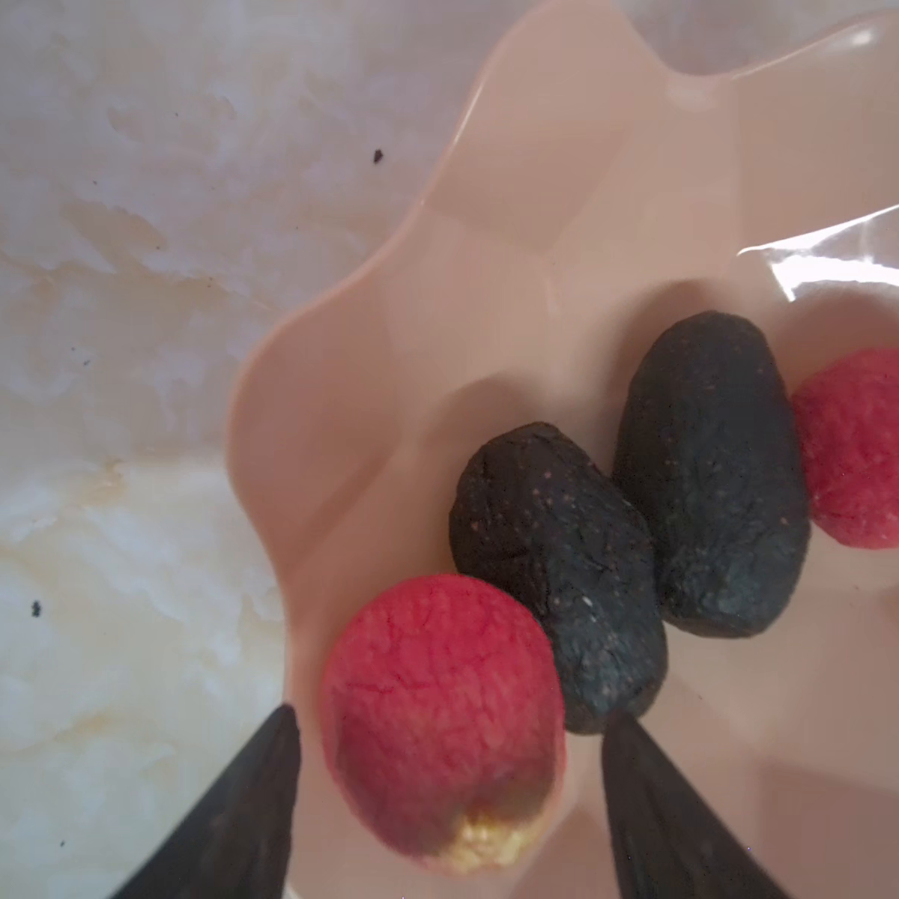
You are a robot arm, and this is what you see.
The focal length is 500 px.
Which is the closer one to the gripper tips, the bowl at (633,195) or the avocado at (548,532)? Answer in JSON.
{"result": "avocado"}
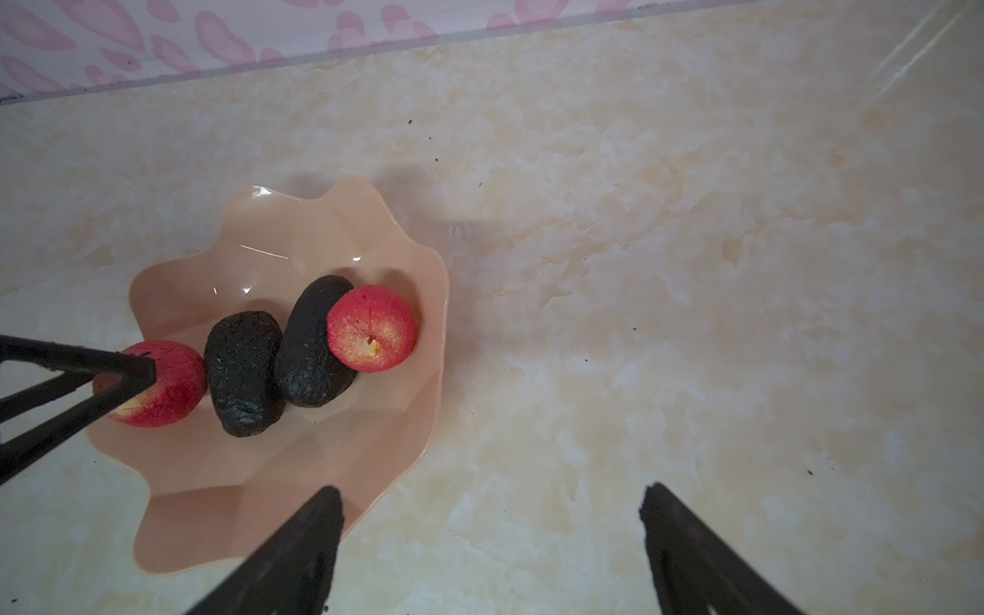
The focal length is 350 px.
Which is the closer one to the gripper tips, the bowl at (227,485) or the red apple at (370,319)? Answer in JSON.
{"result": "red apple"}
